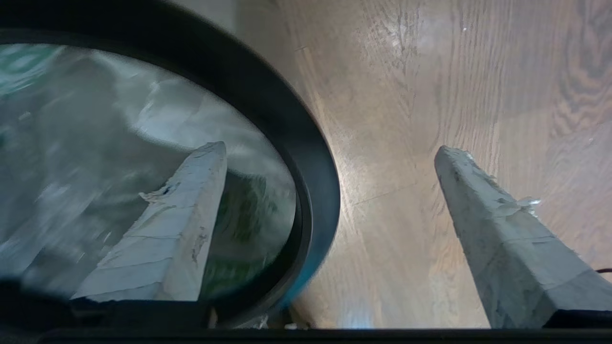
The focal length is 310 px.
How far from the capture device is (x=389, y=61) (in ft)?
1.533

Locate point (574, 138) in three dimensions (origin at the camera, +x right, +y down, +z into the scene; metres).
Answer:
(0.512, -0.069, 0.584)

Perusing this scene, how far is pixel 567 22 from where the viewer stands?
46.1cm

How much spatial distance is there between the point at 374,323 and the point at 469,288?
271 millimetres

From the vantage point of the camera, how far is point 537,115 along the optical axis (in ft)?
1.786

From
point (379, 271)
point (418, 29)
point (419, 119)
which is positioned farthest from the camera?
point (379, 271)

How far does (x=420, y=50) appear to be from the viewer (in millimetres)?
466

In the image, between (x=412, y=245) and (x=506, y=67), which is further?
(x=412, y=245)

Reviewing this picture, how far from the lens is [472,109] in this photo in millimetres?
523

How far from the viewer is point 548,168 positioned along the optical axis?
2.026 feet

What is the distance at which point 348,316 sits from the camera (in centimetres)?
81.9

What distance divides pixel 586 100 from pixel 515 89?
0.150 metres

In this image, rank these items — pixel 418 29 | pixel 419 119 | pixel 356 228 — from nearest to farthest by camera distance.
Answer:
pixel 418 29 < pixel 419 119 < pixel 356 228

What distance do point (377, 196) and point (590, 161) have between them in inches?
17.61

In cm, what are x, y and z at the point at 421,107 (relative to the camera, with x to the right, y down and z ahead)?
(19.0, -11.1, 51.0)

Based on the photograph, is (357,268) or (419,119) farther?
(357,268)

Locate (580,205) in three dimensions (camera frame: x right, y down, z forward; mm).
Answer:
(623, 70, 695)

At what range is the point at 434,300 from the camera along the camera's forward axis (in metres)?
0.834

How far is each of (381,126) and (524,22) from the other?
0.256 metres

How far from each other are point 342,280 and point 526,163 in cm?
45.8

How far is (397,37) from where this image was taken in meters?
0.452

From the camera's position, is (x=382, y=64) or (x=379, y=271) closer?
(x=382, y=64)

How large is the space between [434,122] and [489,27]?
0.518ft
